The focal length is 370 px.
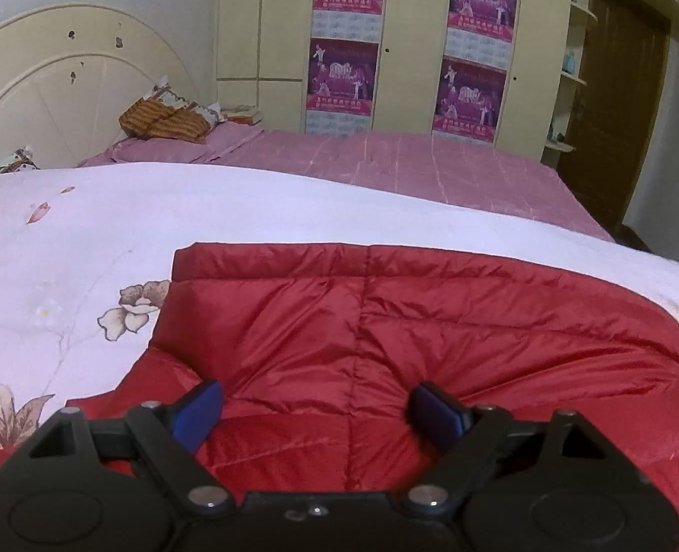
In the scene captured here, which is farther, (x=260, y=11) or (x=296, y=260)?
(x=260, y=11)

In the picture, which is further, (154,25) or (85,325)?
(154,25)

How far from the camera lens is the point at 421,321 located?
157mm

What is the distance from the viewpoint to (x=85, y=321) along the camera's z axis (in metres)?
0.183

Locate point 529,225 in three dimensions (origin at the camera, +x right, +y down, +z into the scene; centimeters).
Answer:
(19.9, -5.5, 35.7)

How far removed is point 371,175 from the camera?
1.127 m

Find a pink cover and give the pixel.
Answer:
[403,172]

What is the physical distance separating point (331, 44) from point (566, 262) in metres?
1.962

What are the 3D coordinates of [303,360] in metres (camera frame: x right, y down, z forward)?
(-0.014, 0.033, 0.144)

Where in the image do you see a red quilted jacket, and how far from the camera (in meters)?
[428,322], 0.157 meters

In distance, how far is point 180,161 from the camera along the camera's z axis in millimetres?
1169

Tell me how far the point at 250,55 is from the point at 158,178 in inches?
76.44

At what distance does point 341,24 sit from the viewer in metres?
1.714

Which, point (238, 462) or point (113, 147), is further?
point (113, 147)

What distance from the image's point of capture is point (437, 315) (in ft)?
0.523

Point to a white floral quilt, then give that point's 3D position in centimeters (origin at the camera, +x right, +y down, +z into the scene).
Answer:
(53,261), at (-21.4, -1.5, 22.2)

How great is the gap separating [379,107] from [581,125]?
154.6 cm

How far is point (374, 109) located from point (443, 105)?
390 millimetres

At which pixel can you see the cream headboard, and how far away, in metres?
(53, 96), 0.817 metres

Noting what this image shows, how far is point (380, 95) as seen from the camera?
1.918 meters

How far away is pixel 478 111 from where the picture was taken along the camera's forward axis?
188.1 cm
